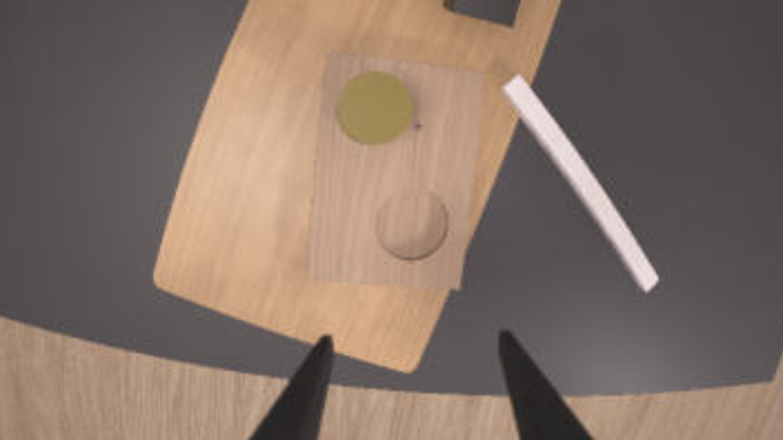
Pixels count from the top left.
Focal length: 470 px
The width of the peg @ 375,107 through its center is 4.5 cm.
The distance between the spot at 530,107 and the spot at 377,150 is 11.8 cm.
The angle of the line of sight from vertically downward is 12 degrees.
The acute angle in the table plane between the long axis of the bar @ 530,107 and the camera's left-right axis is 49 degrees.
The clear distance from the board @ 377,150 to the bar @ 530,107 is 1.6 cm.
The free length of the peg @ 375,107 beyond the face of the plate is 3.7 cm.
